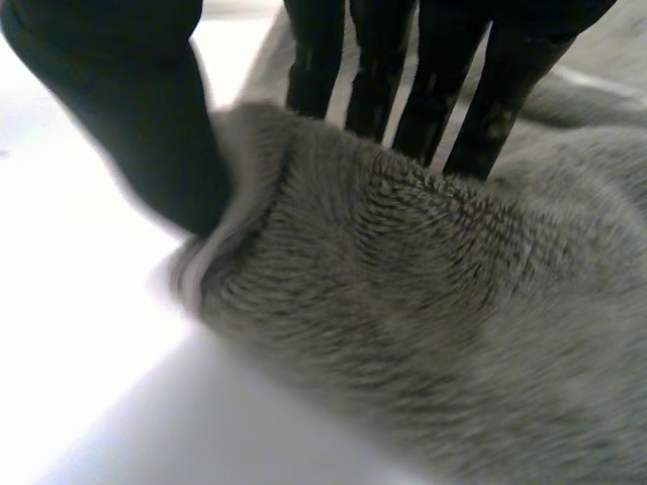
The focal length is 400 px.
What's the distance to point 52,428 from the camera position?
24.1 cm
Estimate, in the real 3D scene, the distance from point 63,422 to point 631,24.
76.0 cm
I'd like the distance from the camera to point 45,431.
24.0 cm
how far away is point 38,381 from the camera in this shot
25.6 cm
